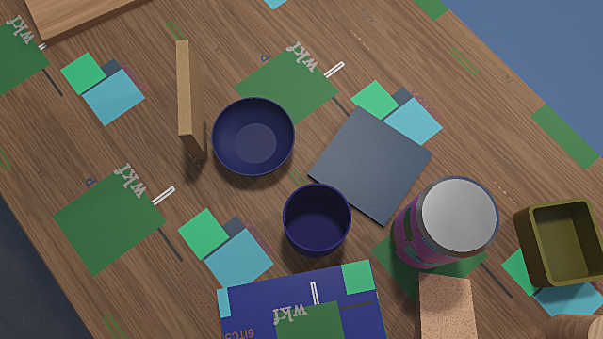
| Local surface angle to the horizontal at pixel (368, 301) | 0 deg |
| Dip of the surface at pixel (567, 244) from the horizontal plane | 0 deg |
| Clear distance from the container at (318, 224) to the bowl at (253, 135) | 0.04 metres |
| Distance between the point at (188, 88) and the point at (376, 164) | 0.21 metres |
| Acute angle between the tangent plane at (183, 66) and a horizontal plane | 1 deg |
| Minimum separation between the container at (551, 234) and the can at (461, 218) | 0.06 metres |
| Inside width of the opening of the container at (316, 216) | 0.06 metres |
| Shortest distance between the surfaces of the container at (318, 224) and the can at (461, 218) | 0.04 metres |
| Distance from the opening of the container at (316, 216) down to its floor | 0.05 metres |
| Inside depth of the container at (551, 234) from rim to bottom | 0.03 metres |
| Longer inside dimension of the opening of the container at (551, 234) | 0.07 metres |
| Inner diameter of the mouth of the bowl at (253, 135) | 0.08 metres |
